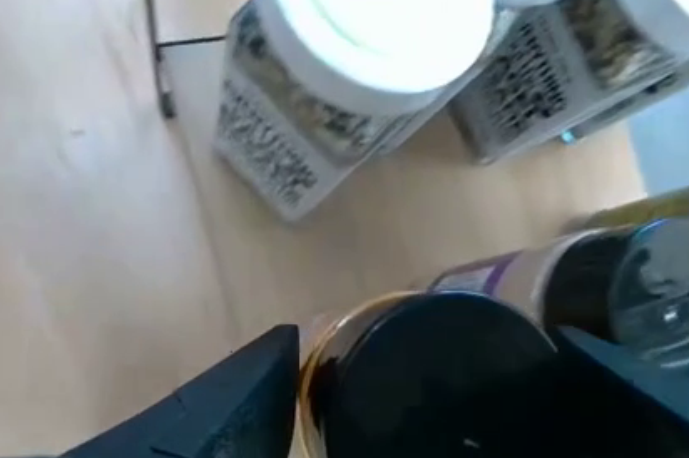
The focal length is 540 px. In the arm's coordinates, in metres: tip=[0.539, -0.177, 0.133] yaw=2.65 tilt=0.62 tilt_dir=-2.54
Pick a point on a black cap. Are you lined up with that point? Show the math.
Black cap: pixel (442, 412)
Where the gripper would land if lowered straight down: (428, 346)
Offset right in the image ≈ -0.007 m (measured in the arm's xy plane; from this camera angle, the point appears right of the landing spot)
Offset up in the image ≈ -0.010 m
Image right, in the arm's axes = (cos(yaw), sin(yaw)) = (cos(2.65), sin(2.65)) = (-0.882, 0.472)
Image up, in the arm's axes = (-sin(yaw), cos(yaw)) = (-0.472, -0.882)
Move = offset right * image right + offset up * image up = -0.007 * (-0.882, 0.472) + (-0.010) * (-0.472, -0.882) = (0.011, 0.006) m
New position = tip + move = (0.539, -0.177) + (0.011, 0.006) = (0.550, -0.171) m
Distance to move = sqrt(0.011^2 + 0.006^2) = 0.013 m
Lined up (within 0.02 m)? 0.013 < 0.02, so yes
